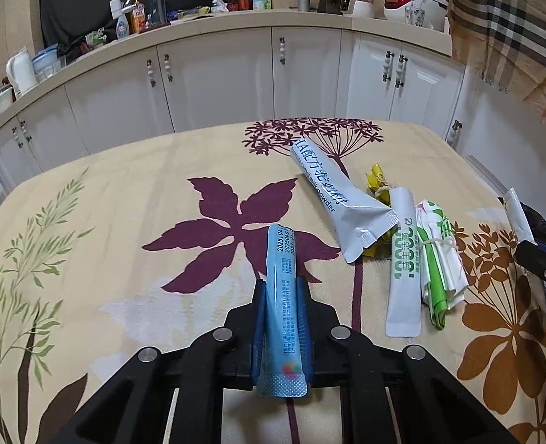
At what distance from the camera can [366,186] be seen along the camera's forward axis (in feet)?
0.653

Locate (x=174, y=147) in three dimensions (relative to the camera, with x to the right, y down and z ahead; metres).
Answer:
(-0.115, -0.087, 0.263)

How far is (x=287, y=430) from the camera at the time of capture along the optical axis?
0.085 m

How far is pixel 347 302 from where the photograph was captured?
0.131 m

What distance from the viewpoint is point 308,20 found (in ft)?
2.276

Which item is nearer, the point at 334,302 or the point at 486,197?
the point at 334,302

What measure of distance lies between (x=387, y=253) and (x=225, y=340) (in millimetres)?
122

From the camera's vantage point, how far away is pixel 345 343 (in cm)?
7.1

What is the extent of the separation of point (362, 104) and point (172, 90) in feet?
2.545

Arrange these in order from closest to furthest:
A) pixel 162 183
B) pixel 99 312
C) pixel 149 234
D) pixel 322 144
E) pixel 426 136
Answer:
pixel 99 312, pixel 149 234, pixel 162 183, pixel 322 144, pixel 426 136

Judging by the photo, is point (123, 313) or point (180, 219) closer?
point (123, 313)

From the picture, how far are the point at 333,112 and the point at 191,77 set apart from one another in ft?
2.137

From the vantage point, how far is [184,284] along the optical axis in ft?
0.467

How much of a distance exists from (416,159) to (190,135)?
0.872 ft

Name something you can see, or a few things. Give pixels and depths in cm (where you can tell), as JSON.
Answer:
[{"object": "cluttered counter", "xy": [197, 17]}, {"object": "flowered tablecloth", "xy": [117, 205], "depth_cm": 19.9}, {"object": "silver milk-powder pouch", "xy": [333, 197], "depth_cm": 15.3}, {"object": "yellow wrapper", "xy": [377, 181], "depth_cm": 17.4}, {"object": "light blue stick sachet", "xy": [282, 273], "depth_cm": 11.4}]

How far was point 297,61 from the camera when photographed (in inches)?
32.98

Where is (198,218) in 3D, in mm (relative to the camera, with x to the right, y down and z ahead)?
(-57, -3, 181)

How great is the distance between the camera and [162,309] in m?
0.131
